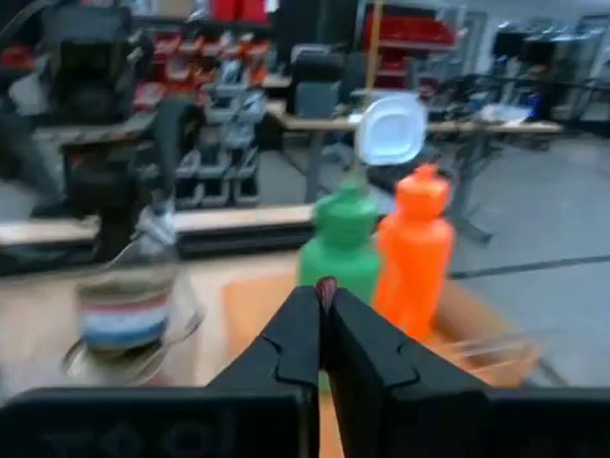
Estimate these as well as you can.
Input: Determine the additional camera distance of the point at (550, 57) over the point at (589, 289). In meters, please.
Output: About 2.80 meters.
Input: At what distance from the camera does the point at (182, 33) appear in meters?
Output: About 1.85 meters.
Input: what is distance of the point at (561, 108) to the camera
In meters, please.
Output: About 5.17 meters.
